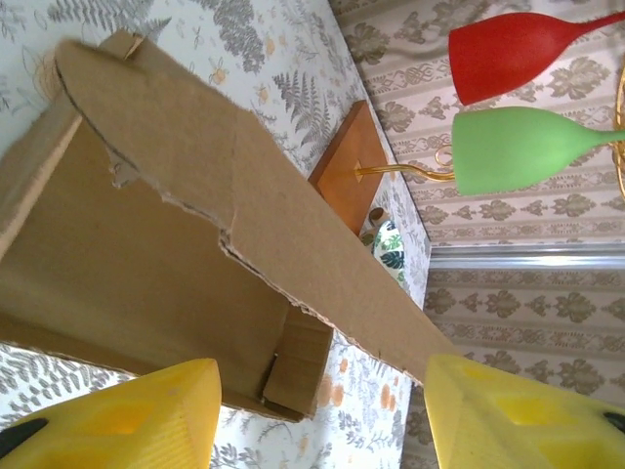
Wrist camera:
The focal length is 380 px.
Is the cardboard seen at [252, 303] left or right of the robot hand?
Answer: Left.
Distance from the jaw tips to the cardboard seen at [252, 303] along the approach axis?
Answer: 222 mm.
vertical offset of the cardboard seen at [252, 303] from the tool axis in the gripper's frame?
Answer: Down by 141 mm.
